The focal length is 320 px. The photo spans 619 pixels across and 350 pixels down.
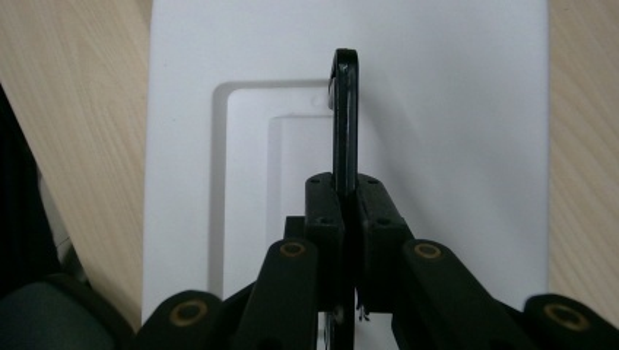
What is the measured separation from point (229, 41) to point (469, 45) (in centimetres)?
11.9

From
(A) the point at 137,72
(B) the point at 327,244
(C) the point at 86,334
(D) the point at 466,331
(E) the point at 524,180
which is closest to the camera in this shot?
(D) the point at 466,331

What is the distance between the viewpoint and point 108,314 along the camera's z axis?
212mm

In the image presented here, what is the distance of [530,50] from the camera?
0.485 ft

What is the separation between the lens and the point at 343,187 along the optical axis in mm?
93

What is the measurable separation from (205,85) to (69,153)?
0.478ft

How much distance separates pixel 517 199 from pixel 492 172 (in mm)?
16

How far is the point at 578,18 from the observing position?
219mm

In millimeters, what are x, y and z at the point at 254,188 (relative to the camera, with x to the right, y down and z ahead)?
(-29, 7, 167)

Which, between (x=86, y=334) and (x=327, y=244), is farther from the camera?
(x=86, y=334)

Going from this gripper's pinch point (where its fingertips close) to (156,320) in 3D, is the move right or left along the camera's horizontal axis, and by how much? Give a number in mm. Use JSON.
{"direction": "left", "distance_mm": 35}

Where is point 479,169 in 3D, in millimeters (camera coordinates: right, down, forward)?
(80, -2, 148)

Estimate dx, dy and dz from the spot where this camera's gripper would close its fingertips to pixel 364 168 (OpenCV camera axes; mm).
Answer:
(18, -10, 44)

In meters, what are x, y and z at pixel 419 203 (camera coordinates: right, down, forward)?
(0.053, 0.014, 0.151)

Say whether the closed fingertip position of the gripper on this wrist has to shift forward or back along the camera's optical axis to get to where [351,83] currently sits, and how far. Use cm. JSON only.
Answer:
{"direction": "back", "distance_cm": 2.2}

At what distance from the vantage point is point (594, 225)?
212mm

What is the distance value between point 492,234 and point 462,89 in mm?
69

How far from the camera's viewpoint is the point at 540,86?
0.147 meters

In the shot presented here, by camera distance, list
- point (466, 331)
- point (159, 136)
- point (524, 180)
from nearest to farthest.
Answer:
point (466, 331) < point (524, 180) < point (159, 136)

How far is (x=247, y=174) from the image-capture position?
16.8 cm

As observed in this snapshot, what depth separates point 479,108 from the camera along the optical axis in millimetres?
149

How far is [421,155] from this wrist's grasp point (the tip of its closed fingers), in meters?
0.063

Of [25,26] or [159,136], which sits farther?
[25,26]

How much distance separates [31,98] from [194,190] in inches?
7.02

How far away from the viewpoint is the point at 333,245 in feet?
0.251

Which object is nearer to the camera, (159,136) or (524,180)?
(524,180)

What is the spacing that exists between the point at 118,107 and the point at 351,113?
213 millimetres
